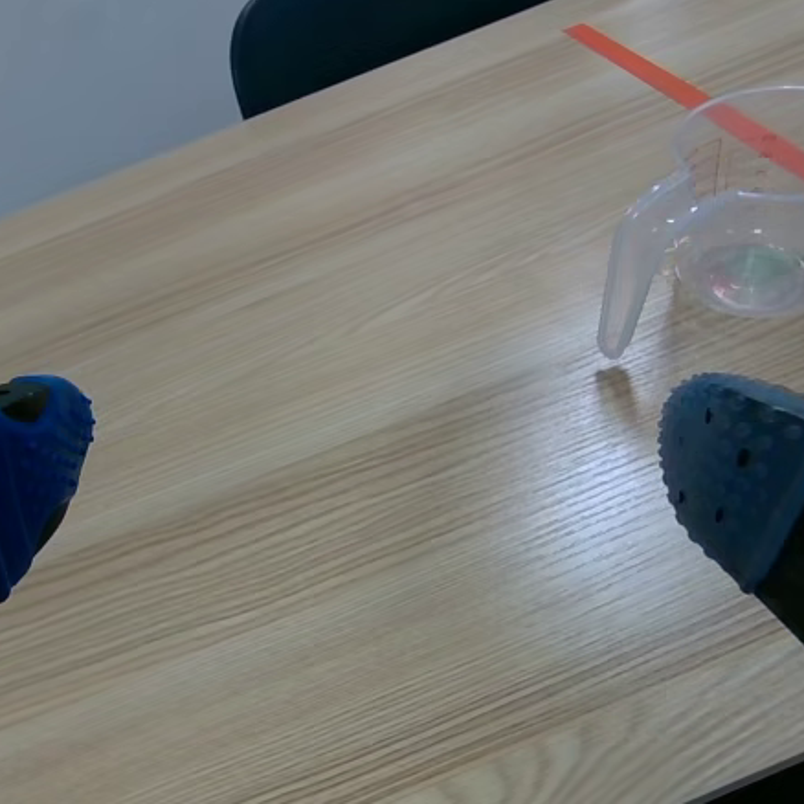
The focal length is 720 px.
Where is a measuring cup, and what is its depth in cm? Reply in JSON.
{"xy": [760, 215], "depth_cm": 31.7}
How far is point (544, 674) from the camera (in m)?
0.292
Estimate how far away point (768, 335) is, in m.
0.368
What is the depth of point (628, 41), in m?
0.583
